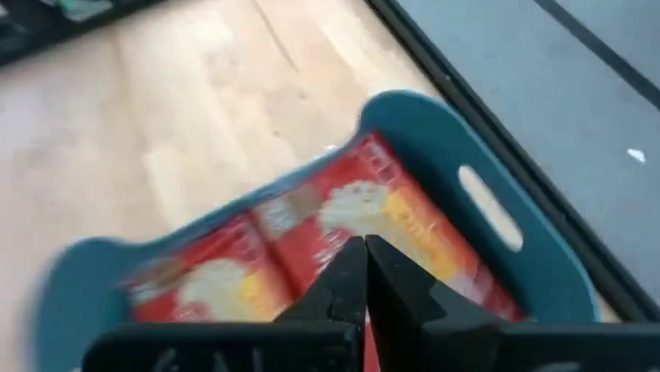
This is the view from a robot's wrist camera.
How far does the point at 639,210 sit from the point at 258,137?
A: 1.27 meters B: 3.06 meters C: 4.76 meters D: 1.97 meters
A
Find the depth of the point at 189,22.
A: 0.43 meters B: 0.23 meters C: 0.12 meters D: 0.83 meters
A
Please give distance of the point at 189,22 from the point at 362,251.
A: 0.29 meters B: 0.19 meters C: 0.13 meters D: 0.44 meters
D
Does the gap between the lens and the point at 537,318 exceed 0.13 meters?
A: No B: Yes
B
